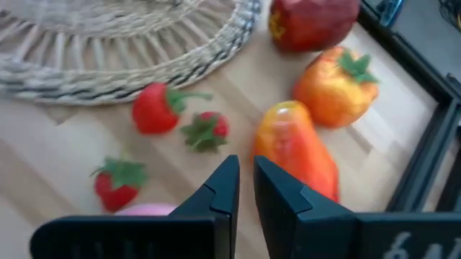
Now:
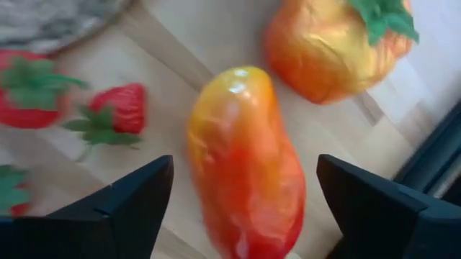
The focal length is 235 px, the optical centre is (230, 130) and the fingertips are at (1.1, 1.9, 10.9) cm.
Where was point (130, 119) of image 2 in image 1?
[221, 127]
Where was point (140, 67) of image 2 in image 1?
[218, 104]
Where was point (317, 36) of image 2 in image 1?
[328, 83]
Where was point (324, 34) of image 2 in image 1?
[332, 82]
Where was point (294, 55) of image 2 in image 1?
[316, 94]
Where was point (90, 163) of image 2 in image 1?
[182, 165]
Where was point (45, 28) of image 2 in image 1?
[172, 79]
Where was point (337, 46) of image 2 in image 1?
[340, 87]
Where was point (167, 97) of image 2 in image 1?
[233, 123]
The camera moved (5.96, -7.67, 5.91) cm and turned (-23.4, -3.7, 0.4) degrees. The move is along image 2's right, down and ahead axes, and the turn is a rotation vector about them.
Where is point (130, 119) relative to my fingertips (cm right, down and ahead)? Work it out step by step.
Match in image 1: (221, 127)
Lens distortion: small
Corrected for the turn = (221, 127) rotated by (23.4, 3.7, -0.4) degrees = (236, 25)
Parallax in x = 236 - 130 = 106 px
Pixels from centre = 236 - 230 = 6 px
Depth = (focal length * move right - pixels from centre * move ahead) / parallax = (235 * 5.96 - 6 * 5.91) / 106 = (1400.6 - 35.46) / 106 = 1365.14 / 106 = 12.9 cm
Right of the camera = (x - centre x) * depth / focal length = (130 - 230) * 12.9 / 235 = -5.5 cm
Down from the camera = (y - centre y) * depth / focal length = (119 - 130) * 12.9 / 235 = -0.6 cm
Offset = (right, down, depth) - fingertips = (-5.5, -0.6, 12.9) - (1.1, 1.9, 10.9) = (-6.6, -2.5, 2.0) cm
Between the fingers? no
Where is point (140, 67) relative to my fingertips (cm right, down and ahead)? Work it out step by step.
Match in image 1: (218, 104)
Lens distortion: small
Corrected for the turn = (218, 104) rotated by (23.4, 3.7, -0.4) degrees = (232, -4)
Parallax in x = 232 - 140 = 92 px
Pixels from centre = 232 - 230 = 2 px
Depth = (focal length * move right - pixels from centre * move ahead) / parallax = (235 * 5.96 - 2 * 5.91) / 92 = (1400.6 - 11.82) / 92 = 1388.78 / 92 = 15.1 cm
Right of the camera = (x - centre x) * depth / focal length = (140 - 230) * 15.1 / 235 = -5.8 cm
Down from the camera = (y - centre y) * depth / focal length = (67 - 130) * 15.1 / 235 = -4.0 cm
Offset = (right, down, depth) - fingertips = (-5.8, -4.0, 15.1) - (1.1, 1.9, 10.9) = (-6.9, -5.9, 4.2) cm
Between the fingers? no
